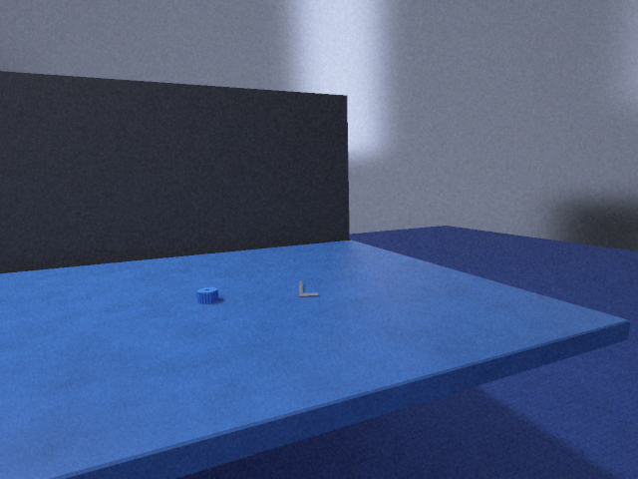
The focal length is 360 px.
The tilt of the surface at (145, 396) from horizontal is 0 degrees.
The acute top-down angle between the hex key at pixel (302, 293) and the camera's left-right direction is 87 degrees.
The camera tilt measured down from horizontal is 9 degrees.
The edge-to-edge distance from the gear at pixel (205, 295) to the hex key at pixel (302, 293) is 6 inches.
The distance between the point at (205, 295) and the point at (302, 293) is 7 inches.
